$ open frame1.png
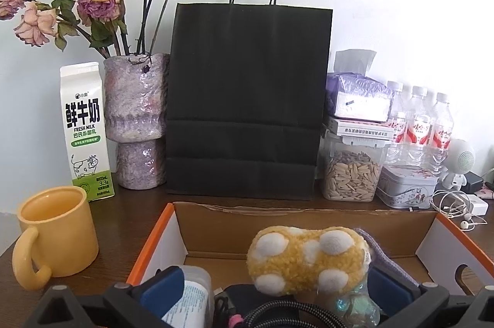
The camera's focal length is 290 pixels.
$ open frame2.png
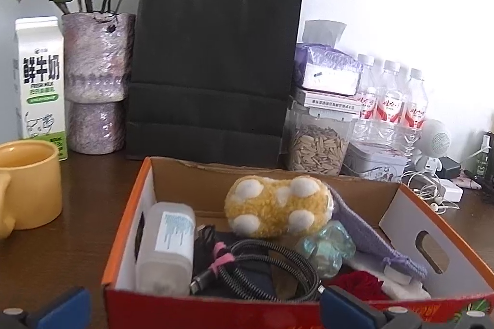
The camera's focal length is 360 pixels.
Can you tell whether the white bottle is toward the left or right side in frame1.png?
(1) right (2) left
(1) right
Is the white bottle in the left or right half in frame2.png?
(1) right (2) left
(2) left
